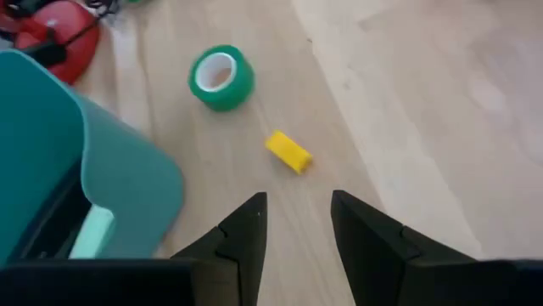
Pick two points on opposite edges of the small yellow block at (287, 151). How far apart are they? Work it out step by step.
Actual span: about 1.9 cm
Opposite edges: (281, 161), (295, 142)
Apparent span = sqrt((295 - 281)^2 + (161 - 142)^2) = 24 px
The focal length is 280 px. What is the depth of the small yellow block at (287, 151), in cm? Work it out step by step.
Depth = focal length * actual span / apparent span = 280 * 1.9 / 24 = 22.2 cm
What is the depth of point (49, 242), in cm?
24.3
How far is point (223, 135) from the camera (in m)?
0.271
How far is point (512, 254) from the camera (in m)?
0.172
